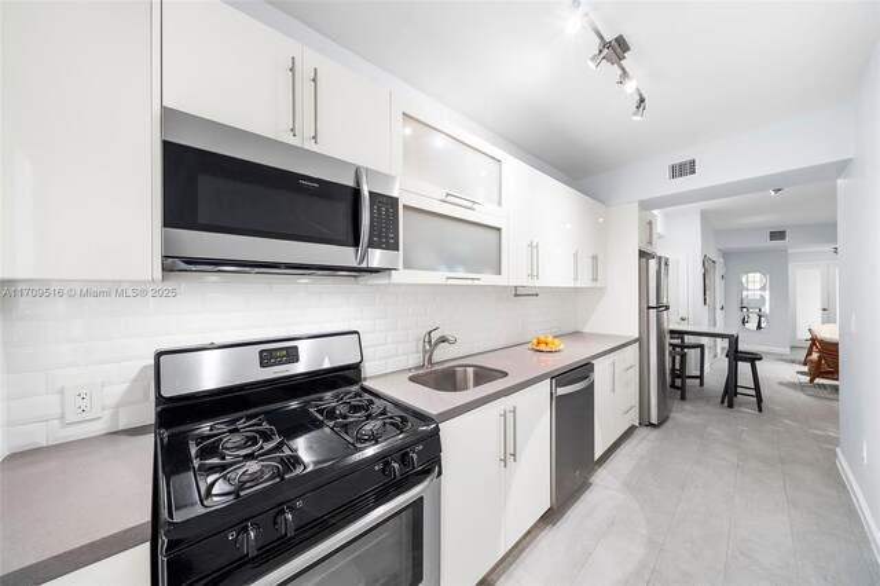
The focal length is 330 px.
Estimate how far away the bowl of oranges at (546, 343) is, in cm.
255.8
